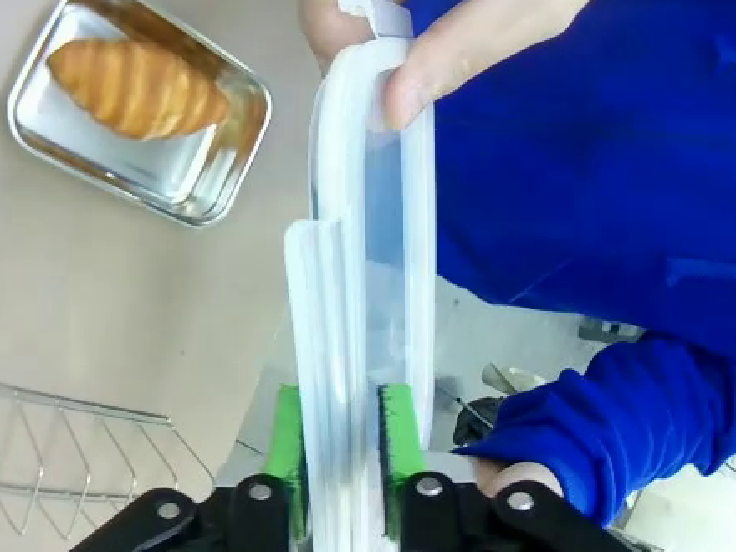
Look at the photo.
Measure the straight-line distance from the container seen at x=184, y=179 to the croissant seen at x=136, y=87. I get 3.9 in.
How wide must the gripper open to fit around the croissant? 2.8 in, roughly.
Identify the one closer to the camera: the container seen at x=184, y=179 or the croissant. The croissant is closer to the camera.
